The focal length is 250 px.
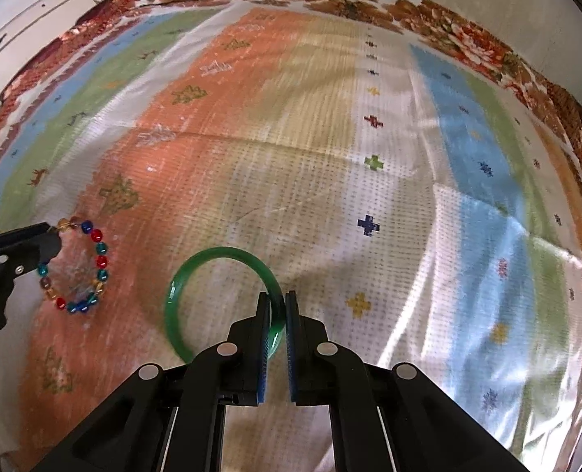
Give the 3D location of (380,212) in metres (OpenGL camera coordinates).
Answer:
(0.064, 0.017, -0.174)

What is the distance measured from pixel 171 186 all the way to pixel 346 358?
0.544 ft

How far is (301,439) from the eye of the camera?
0.11 meters

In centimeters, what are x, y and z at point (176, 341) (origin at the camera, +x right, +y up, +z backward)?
(-6.6, -6.1, -12.7)

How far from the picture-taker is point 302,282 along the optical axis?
15.0 cm

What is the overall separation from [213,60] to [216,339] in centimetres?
31.3

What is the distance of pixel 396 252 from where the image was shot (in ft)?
0.53

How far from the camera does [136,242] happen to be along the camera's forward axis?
15.1 centimetres

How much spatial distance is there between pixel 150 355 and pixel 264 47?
0.37 metres

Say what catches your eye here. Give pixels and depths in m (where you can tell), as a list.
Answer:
- cloth (385,136): 0.209 m
- beaded bracelet (101,257)
- white cabinet (35,17)
- green bangle (215,253)

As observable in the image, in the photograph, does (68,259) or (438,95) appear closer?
(68,259)

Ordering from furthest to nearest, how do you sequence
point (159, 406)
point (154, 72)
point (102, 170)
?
1. point (154, 72)
2. point (102, 170)
3. point (159, 406)

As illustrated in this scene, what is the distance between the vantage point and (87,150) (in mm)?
180

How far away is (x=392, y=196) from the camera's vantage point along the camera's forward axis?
7.11 inches

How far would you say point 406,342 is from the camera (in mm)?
138

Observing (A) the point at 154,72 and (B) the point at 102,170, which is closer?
(B) the point at 102,170

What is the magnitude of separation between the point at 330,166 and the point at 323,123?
5.2cm

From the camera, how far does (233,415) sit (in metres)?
0.11
